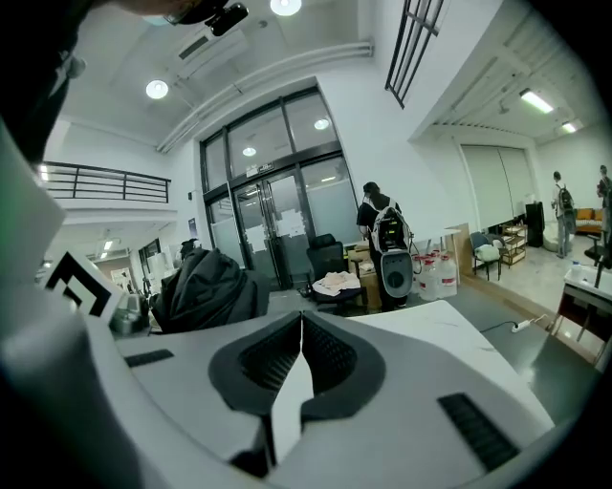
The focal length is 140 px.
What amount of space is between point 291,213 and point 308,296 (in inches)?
62.59

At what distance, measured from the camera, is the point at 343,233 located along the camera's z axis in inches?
103.41

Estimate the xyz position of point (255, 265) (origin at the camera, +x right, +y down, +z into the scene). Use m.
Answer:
(-1.086, 0.528, 3.108)

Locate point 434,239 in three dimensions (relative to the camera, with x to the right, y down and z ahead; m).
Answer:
(1.924, -0.046, 1.713)

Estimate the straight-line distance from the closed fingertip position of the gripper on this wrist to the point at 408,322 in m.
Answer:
0.52

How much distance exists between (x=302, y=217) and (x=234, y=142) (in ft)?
8.59

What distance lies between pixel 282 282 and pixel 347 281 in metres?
1.76

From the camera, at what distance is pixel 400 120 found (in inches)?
72.22

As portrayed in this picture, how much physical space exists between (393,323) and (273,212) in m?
2.77

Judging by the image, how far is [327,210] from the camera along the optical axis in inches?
104.30

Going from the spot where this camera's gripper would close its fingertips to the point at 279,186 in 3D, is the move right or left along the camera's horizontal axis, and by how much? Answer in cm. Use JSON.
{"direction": "left", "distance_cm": 49.6}

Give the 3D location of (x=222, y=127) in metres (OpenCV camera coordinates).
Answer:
(-2.166, -3.036, 2.904)

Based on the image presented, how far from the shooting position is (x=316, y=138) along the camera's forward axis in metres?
2.52

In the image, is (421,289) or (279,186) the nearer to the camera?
(421,289)

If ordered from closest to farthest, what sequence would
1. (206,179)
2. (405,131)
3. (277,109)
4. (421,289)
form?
1. (421,289)
2. (405,131)
3. (277,109)
4. (206,179)

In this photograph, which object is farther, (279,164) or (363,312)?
(279,164)

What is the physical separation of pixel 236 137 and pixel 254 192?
1.69 metres

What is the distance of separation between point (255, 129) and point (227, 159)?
98.3 cm

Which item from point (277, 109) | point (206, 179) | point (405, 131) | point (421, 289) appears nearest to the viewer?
point (421, 289)

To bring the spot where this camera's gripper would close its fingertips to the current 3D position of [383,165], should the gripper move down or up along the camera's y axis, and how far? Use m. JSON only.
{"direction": "up", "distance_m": 1.330}

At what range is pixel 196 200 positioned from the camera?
117.08 inches

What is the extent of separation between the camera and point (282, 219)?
9.370ft

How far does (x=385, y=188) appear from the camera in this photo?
2106 millimetres

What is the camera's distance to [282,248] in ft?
9.63

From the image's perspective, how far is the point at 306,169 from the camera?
8.688ft

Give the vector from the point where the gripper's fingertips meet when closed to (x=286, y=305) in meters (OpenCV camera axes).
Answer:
(-0.300, 1.014, 2.217)
